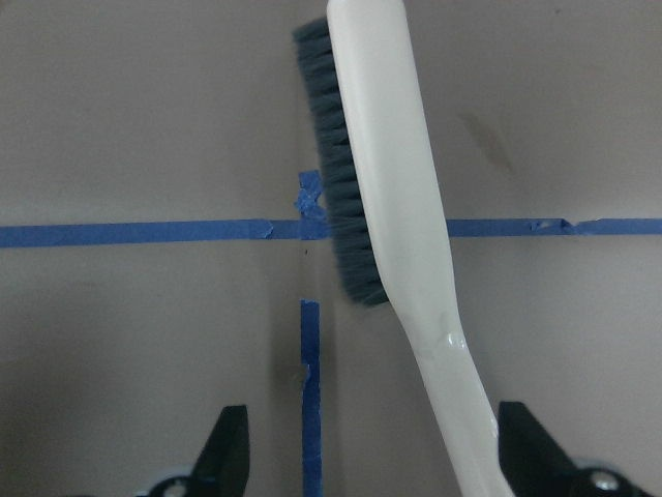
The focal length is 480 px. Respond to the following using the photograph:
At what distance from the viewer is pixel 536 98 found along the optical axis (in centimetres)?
28.2

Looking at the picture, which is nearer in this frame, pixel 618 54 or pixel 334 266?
pixel 334 266

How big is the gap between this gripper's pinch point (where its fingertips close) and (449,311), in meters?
0.081

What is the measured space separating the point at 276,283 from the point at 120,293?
0.250ft

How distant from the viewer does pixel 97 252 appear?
0.232 metres

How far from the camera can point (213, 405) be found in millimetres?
243

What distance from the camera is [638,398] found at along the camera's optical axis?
0.974 feet

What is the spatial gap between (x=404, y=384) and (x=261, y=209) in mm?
123

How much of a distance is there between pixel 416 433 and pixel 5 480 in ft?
0.670

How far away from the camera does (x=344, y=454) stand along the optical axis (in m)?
0.257

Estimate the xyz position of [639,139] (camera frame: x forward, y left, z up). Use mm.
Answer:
(298, -190, 69)

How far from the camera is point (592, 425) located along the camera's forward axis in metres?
0.289

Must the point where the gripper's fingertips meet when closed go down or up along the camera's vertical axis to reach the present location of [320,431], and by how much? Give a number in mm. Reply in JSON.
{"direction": "down", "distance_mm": 38}

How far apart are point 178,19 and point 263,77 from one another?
0.050m

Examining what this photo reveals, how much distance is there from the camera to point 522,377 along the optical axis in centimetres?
28.0

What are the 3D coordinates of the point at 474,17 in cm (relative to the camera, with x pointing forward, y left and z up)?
(27.4, -8.0, 13.3)

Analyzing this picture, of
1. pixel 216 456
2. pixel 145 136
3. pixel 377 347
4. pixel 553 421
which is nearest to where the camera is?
pixel 216 456

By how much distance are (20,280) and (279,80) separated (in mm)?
159

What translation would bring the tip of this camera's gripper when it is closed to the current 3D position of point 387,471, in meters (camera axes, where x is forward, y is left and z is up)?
(0.102, -0.017, -0.063)

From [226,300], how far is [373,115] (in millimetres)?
117

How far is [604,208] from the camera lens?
11.49 inches

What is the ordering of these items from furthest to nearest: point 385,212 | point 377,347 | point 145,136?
1. point 377,347
2. point 145,136
3. point 385,212

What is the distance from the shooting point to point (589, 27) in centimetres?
29.0

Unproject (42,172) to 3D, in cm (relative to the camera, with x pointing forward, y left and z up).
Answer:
(22.7, 13.8, 3.7)

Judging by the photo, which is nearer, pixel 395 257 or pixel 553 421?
pixel 395 257

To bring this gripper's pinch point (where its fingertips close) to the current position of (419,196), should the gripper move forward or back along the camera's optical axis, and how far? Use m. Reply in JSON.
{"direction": "forward", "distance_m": 0.047}

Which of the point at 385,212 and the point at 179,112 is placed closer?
the point at 385,212
